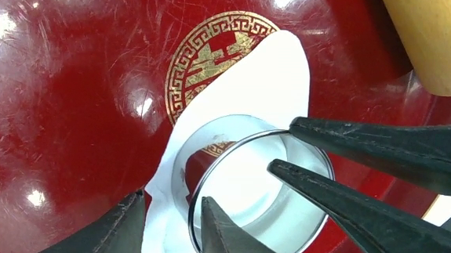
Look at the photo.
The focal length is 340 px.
Moving the brown wooden rolling pin @ [446, 5] the greatest distance sideways to touch a side border, which border, left or right, would it touch?
left
Of the gripper's right or left sides in the wrist camera view, which one has the brown wooden rolling pin @ [446, 5]?
right
